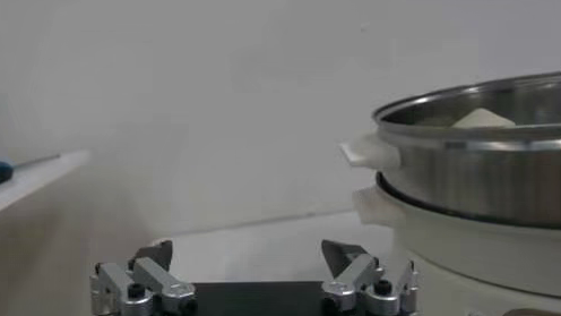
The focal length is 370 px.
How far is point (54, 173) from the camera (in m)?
0.544
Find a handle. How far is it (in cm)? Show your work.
Pixel: (369, 152)
Opposite edges: (346, 156), (397, 149)
Apparent size = sqrt((397 - 346)^2 + (156 - 149)^2) = 51 px
Actual size ≈ 4.8 cm
Distance from the camera = focal length * actual size / apparent size = 370 * 4.8 / 51 = 34.8 cm
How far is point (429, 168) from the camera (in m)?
0.314
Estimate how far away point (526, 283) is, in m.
0.277
